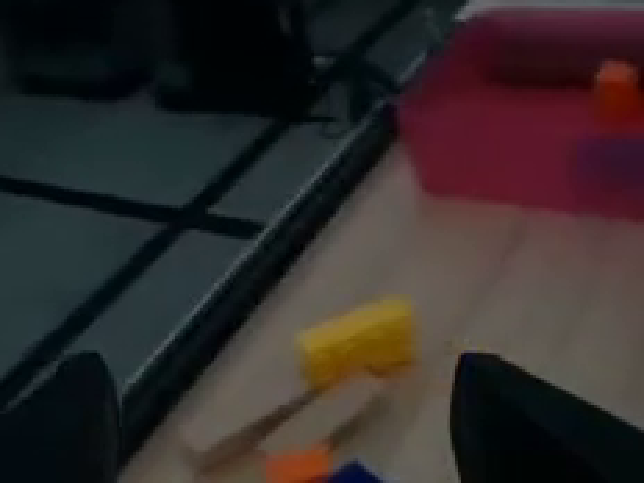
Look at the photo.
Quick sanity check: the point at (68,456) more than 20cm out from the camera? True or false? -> False.
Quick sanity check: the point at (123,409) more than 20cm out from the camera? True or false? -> True.
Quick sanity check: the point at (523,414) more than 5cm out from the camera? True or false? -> True.
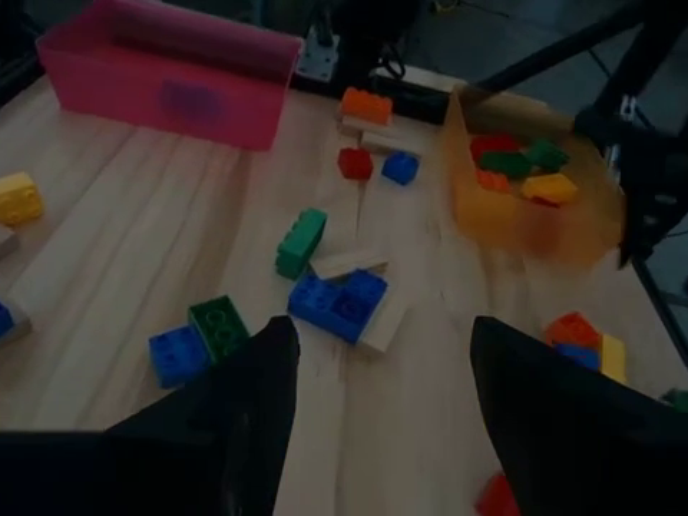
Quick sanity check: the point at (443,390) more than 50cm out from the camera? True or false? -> False.
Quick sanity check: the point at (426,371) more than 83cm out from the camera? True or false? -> False.
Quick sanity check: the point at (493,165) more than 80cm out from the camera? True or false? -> False.
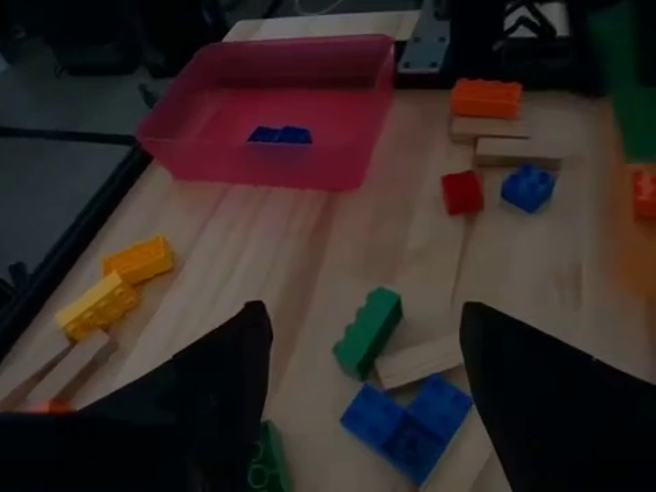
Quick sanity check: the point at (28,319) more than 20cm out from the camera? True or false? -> True.
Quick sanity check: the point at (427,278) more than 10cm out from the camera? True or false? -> True.
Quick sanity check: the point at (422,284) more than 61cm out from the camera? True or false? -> False.
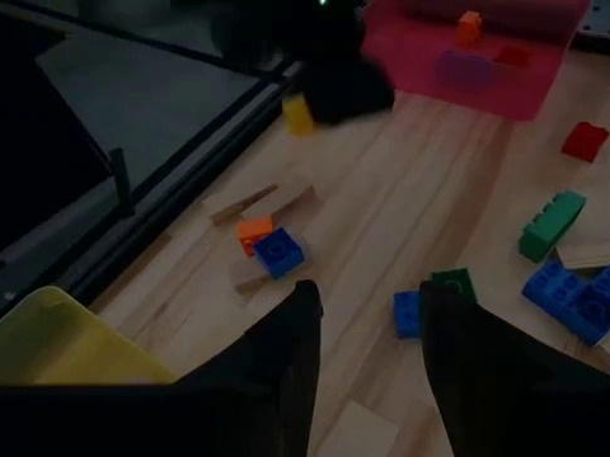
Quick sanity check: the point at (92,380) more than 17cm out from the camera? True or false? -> True.
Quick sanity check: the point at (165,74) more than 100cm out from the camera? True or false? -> True.
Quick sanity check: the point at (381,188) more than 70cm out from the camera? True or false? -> False.
